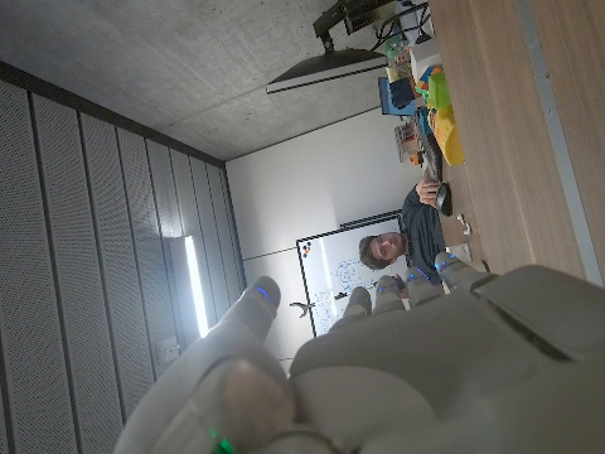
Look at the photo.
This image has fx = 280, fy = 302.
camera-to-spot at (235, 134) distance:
2.25 m
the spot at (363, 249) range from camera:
1.60 m
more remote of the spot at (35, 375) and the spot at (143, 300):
the spot at (143, 300)
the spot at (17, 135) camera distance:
1.25 m
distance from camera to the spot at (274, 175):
2.55 m
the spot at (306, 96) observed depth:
1.96 m
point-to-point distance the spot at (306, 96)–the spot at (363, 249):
1.06 m
